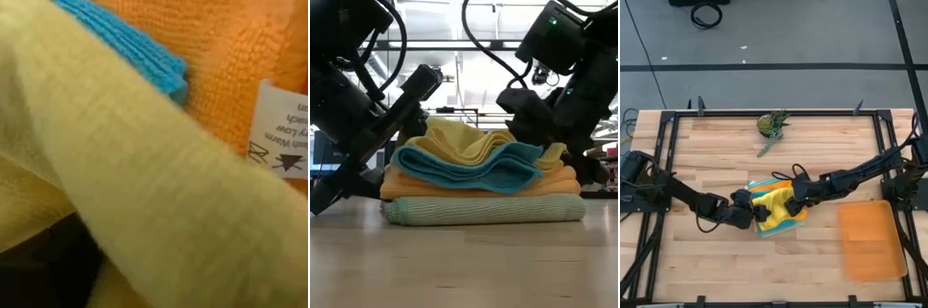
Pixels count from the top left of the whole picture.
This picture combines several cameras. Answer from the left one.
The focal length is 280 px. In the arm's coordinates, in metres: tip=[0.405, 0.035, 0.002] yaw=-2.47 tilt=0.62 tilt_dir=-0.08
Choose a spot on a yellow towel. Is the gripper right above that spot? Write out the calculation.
Yellow towel: pixel (110, 171)
Spot straight below the gripper: (197, 202)
Offset right in the image ≈ 0.000 m
Offset up in the image ≈ 0.013 m
Image right, in the arm's axes = (cos(yaw), sin(yaw)) = (cos(-2.47), sin(-2.47)) = (-0.783, -0.622)
Image up, in the arm's axes = (-sin(yaw), cos(yaw)) = (0.622, -0.783)
Move = offset right * image right + offset up * image up = 0.000 * (-0.783, -0.622) + 0.013 * (0.622, -0.783) = (0.008, -0.010) m
Target = tip + move = (0.405, 0.035) + (0.008, -0.010) = (0.413, 0.025) m
Length of the move = sqrt(0.008^2 + (-0.010)^2) = 0.013 m
Lined up (within 0.02 m)? 0.013 < 0.02, so yes
